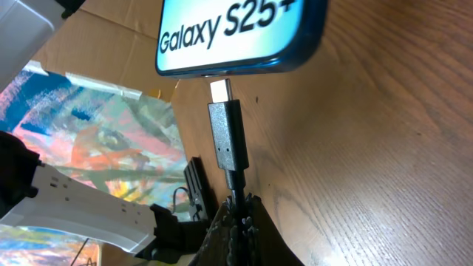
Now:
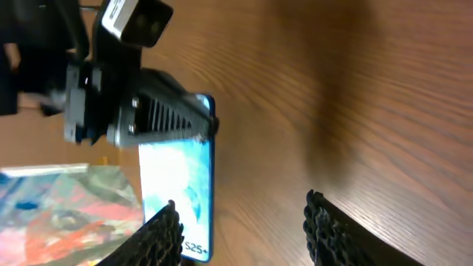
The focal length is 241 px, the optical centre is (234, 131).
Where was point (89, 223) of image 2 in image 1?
[129, 148]
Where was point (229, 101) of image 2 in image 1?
[340, 73]
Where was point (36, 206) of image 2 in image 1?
[88, 118]
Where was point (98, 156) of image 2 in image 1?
[154, 87]
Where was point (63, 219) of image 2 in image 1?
[108, 137]
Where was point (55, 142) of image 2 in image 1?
[118, 62]
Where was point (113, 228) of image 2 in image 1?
[148, 160]
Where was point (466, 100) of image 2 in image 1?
out of view
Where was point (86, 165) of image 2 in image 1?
[139, 93]
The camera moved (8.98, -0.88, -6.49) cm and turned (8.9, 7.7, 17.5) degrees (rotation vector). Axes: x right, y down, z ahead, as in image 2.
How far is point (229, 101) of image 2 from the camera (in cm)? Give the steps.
Same point in image 1: (340, 73)
Lens distortion: small
With the camera's turn undone = (340, 73) rotated by (-8.9, -7.7, -17.5) degrees = (286, 90)
Shift in x = 286 - 229 = 57 px
Pixels from centre = 286 - 234 = 52 px
Depth = (focal length * move right - pixels from centre * move ahead) / shift = (241 * 8.98 - 52 * (-6.49)) / 57 = (2164.18 - (-337.48)) / 57 = 2501.66 / 57 = 43.9 cm
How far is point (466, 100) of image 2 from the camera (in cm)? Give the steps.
Same point in image 1: out of view, so can't triangulate
Depth ≈ 20.1 cm
